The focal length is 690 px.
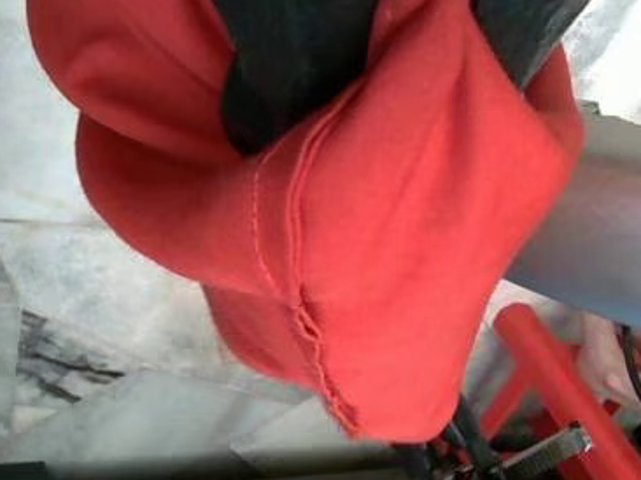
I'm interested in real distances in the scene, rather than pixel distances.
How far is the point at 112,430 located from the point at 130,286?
12.51 inches

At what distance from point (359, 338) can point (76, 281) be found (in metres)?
0.974

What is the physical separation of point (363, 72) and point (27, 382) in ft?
3.712

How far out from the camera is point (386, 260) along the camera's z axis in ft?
0.223

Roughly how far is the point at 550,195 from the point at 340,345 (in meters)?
0.029

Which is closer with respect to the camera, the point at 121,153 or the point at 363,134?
the point at 363,134

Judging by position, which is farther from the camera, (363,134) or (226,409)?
(226,409)

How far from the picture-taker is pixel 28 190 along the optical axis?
2.914 feet

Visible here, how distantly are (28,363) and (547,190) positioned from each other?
3.591ft

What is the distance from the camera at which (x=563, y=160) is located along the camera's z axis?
0.076 meters

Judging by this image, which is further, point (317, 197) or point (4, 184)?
point (4, 184)

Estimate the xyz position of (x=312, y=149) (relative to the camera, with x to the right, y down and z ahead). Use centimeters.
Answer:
(-0.1, -0.8, 6.1)

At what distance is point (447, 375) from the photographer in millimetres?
99

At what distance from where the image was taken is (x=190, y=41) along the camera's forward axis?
93mm

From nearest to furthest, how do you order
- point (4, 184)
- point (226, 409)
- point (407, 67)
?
point (407, 67) < point (4, 184) < point (226, 409)

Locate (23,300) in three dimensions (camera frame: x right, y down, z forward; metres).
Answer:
(-0.412, 0.083, 0.981)

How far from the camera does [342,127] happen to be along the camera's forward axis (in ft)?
0.197

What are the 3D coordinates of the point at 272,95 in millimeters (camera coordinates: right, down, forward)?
(-5, -14, 68)

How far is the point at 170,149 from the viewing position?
106mm

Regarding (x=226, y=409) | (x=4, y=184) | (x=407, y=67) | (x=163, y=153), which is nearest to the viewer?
(x=407, y=67)

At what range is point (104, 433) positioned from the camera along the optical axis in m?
1.199

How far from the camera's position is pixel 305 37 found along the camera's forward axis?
0.195 ft
